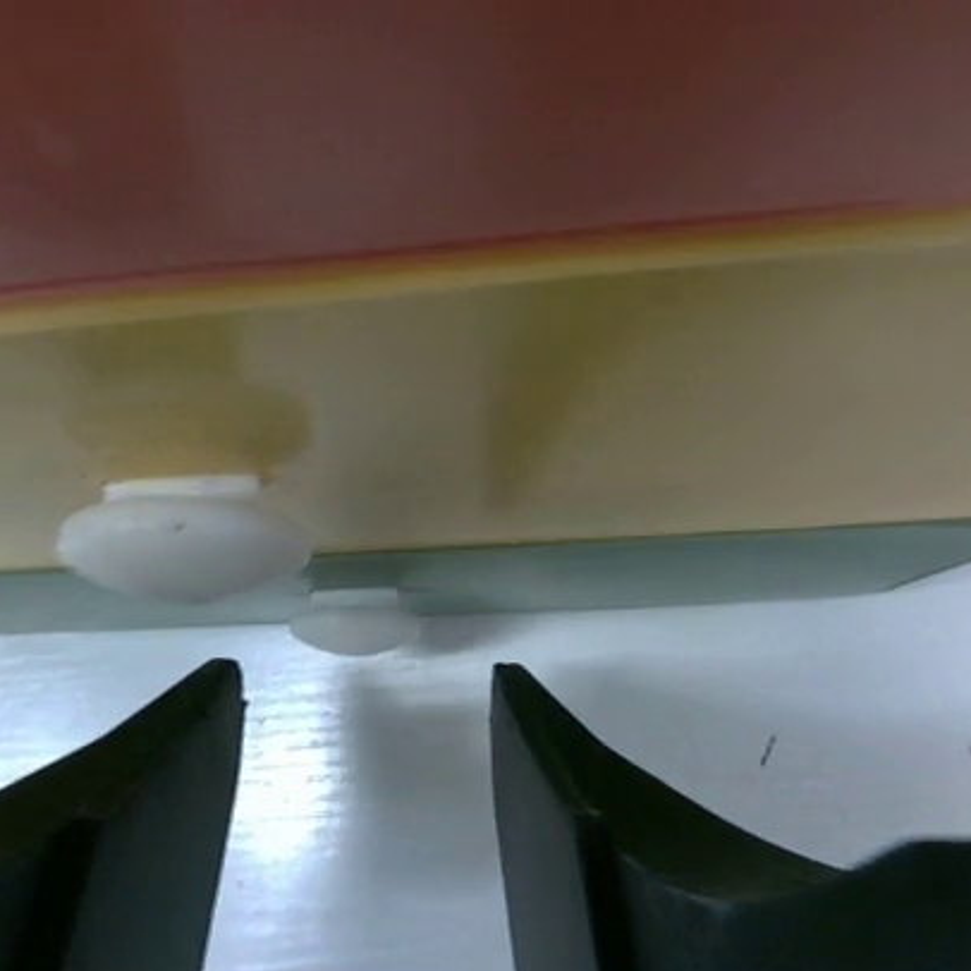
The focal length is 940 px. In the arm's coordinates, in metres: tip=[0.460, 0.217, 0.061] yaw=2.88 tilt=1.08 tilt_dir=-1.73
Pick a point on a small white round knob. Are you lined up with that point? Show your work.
Small white round knob: at (142, 527)
Spot straight below the gripper: (409, 702)
Gap right in the image ≈ -0.010 m
Gap up in the image ≈ 0.013 m
Image right, in the arm's axes = (cos(yaw), sin(yaw)) = (cos(2.88), sin(2.88)) = (-0.966, 0.259)
Image up, in the arm's axes = (-sin(yaw), cos(yaw)) = (-0.259, -0.966)
Move = gap right × image right + gap up × image up = -0.010 × (-0.966, 0.259) + 0.013 × (-0.259, -0.966) = (0.006, -0.015) m
Goal = tip + move = (0.460, 0.217) + (0.006, -0.015) = (0.466, 0.202) m
Distance to move = √(0.006² + (-0.015)²) = 0.016 m
Lined up (within 0.02 m)? 0.016 < 0.02, so yes
